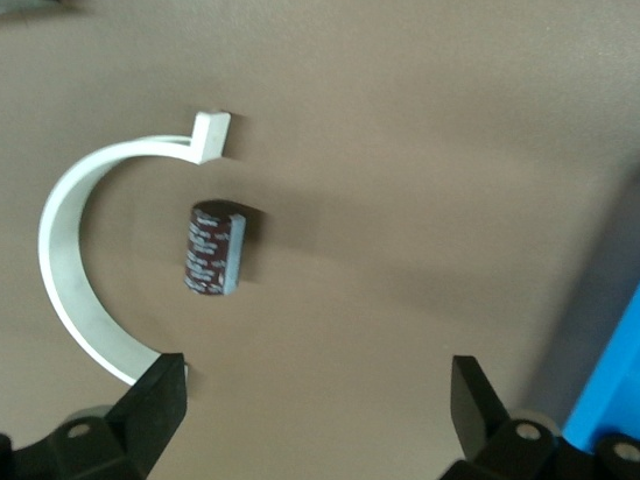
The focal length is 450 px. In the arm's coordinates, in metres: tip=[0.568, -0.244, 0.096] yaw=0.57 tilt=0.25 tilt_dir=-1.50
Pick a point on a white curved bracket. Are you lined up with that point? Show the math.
White curved bracket: at (115, 350)
Going straight down, the gripper lands at: (350, 262)
Gap right in the picture ~ -0.150 m
Gap up in the picture ~ -0.060 m
Picture right, in the arm's axes = (cos(yaw), sin(yaw)) = (cos(0.57), sin(0.57)) = (0.842, 0.540)
Picture up, in the arm's axes = (-sin(yaw), cos(yaw)) = (-0.540, 0.842)
Move = gap right * picture right + gap up * picture up = -0.150 * (0.842, 0.540) + (-0.060) * (-0.540, 0.842) = (-0.094, -0.132) m
New position = tip + move = (0.568, -0.244) + (-0.094, -0.132) = (0.474, -0.376) m
Distance to move = sqrt((-0.094)**2 + (-0.132)**2) = 0.162 m
Lined up (within 0.02 m)? 0.162 >= 0.02, so no
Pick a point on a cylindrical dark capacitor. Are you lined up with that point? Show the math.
Cylindrical dark capacitor: at (217, 220)
Going straight down, the gripper lands at: (350, 262)
Gap right in the picture ~ -0.065 m
Gap up in the picture ~ 0.034 m
Picture right, in the arm's axes = (cos(yaw), sin(yaw)) = (cos(0.57), sin(0.57)) = (0.842, 0.540)
Picture up, in the arm's axes = (-sin(yaw), cos(yaw)) = (-0.540, 0.842)
Move = gap right * picture right + gap up * picture up = -0.065 * (0.842, 0.540) + 0.034 * (-0.540, 0.842) = (-0.073, -0.006) m
New position = tip + move = (0.568, -0.244) + (-0.073, -0.006) = (0.495, -0.250) m
Distance to move = sqrt((-0.073)**2 + (-0.006)**2) = 0.073 m
Lined up (within 0.02 m)? 0.073 >= 0.02, so no
